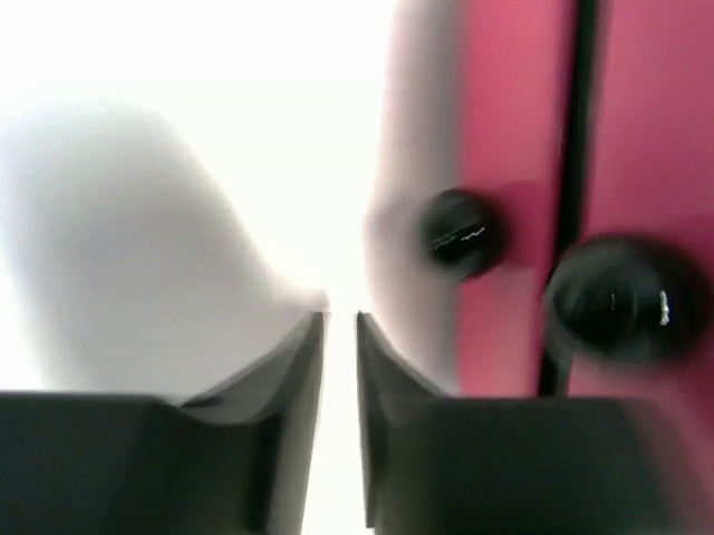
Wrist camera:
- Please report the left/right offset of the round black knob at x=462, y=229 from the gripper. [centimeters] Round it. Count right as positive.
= 4
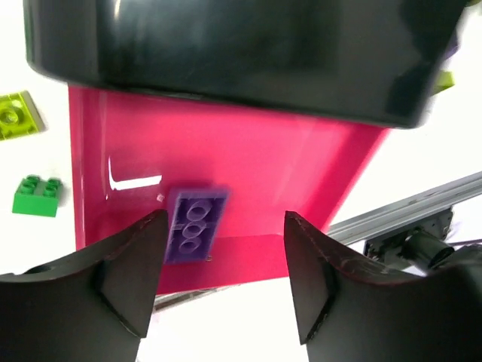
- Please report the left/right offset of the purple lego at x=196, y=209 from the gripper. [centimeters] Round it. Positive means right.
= -2
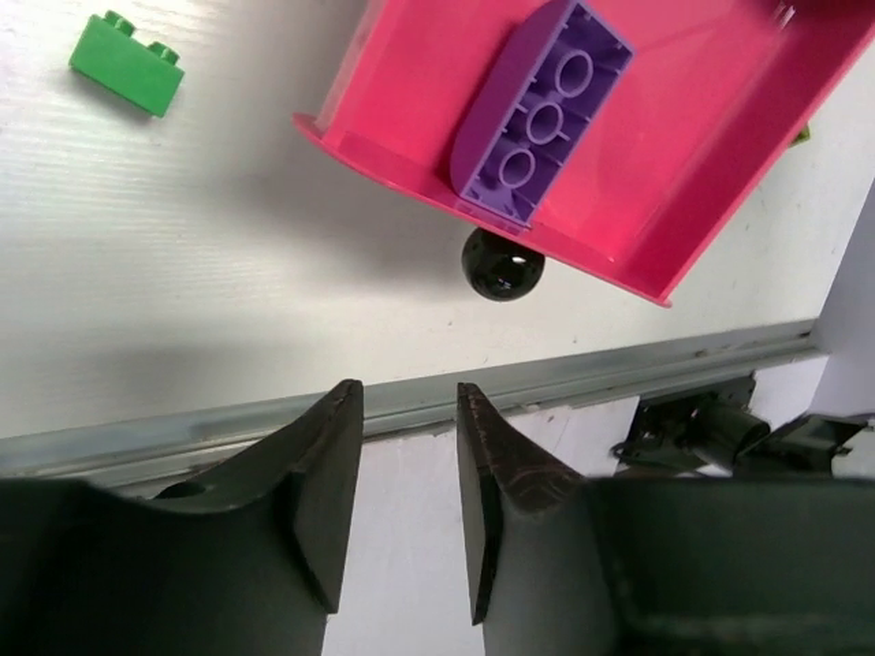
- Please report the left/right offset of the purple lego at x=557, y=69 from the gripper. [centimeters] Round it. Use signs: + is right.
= 4
